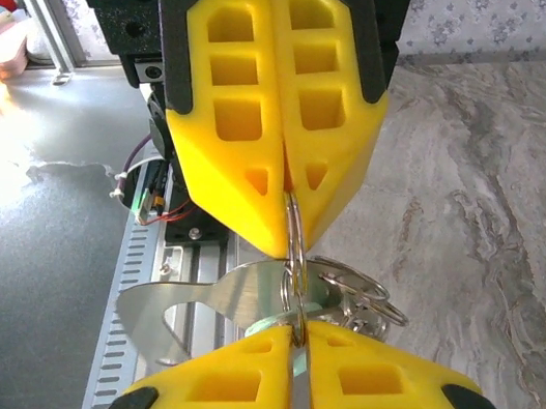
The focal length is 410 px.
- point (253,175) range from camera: 3.5 inches
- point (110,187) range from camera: 20.5 inches
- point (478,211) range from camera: 18.6 inches
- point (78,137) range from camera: 23.1 inches
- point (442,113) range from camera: 23.6 inches
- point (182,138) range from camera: 3.5 inches
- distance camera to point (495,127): 22.6 inches
